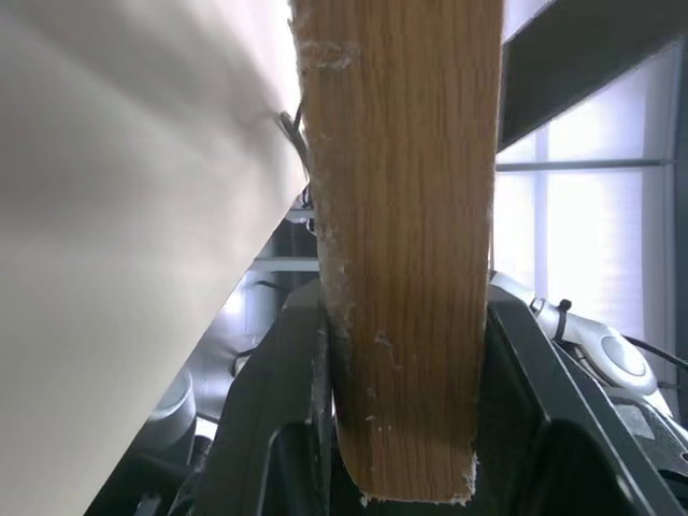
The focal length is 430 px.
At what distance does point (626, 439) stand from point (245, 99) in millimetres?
231

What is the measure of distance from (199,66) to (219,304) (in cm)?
11.4

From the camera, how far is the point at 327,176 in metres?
0.06

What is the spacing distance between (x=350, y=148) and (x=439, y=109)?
0.54 inches

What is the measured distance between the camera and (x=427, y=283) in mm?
66

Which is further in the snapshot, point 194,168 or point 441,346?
point 194,168

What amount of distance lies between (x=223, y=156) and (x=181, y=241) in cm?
5.6

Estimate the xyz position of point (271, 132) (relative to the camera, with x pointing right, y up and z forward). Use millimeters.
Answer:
(-48, 84, 280)

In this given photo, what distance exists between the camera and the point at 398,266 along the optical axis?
6.6 cm

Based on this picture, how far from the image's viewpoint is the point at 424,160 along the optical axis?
6.2 cm

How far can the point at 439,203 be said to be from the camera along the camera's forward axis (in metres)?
0.06

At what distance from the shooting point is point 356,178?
6.3 centimetres

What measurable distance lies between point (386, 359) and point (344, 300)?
13mm

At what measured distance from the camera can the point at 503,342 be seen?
0.07 meters

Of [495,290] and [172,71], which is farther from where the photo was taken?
[172,71]

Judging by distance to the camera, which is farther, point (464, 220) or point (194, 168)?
point (194, 168)

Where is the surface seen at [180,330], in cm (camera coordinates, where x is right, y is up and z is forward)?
(-7.1, -3.1, 18.2)

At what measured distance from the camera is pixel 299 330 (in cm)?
6.9

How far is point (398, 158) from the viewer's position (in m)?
0.06

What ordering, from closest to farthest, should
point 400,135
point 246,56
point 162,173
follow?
point 400,135, point 162,173, point 246,56

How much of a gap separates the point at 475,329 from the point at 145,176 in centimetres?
13.5

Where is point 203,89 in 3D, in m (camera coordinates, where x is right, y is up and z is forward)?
(-0.063, 0.077, 0.190)

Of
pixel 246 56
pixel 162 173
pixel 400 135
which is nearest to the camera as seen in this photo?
pixel 400 135
